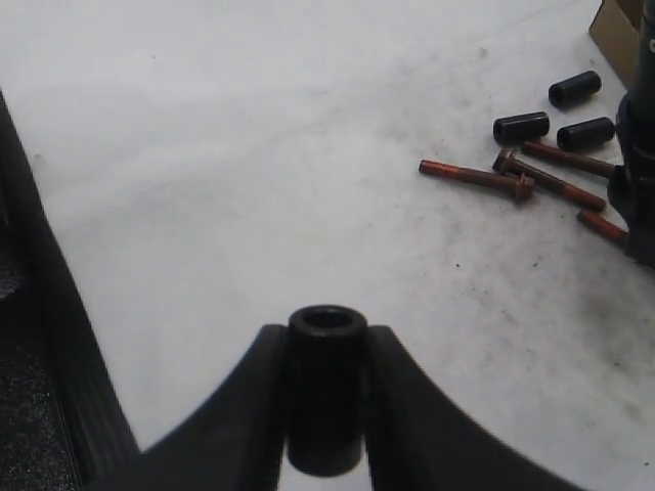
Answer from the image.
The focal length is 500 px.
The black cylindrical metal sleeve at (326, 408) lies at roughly eleven centimetres from the camera.
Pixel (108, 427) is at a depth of twenty-seven centimetres.
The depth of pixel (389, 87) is thirty-nine centimetres.
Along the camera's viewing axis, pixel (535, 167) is thirty-five centimetres out.
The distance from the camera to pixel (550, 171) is thirty-five centimetres.
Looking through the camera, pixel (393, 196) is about thirty-four centimetres away.
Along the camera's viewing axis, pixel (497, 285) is thirty-one centimetres out.
